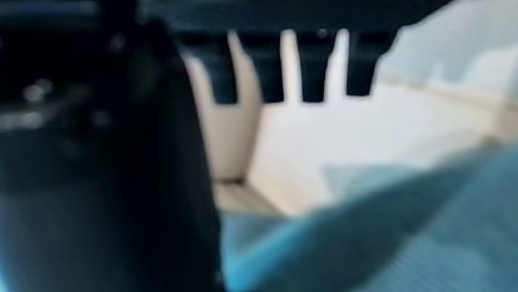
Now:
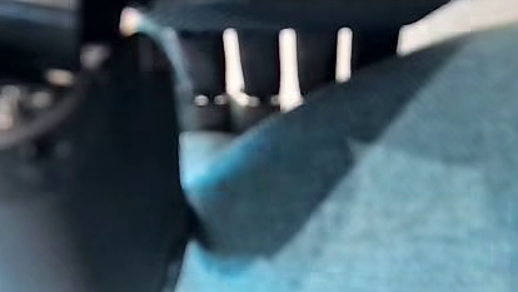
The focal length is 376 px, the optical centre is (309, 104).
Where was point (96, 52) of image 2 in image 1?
moved
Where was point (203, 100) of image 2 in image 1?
out of view
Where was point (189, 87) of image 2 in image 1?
out of view
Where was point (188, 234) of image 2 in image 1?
on the gripper
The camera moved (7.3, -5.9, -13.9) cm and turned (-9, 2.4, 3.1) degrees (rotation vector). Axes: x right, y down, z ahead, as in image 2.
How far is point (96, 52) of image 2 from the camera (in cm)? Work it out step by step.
Same point in image 1: it moved, so can't triangulate
Depth: about 6.0 cm
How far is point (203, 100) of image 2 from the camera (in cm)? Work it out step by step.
Same point in image 1: out of view, so can't triangulate
Depth: about 13.6 cm
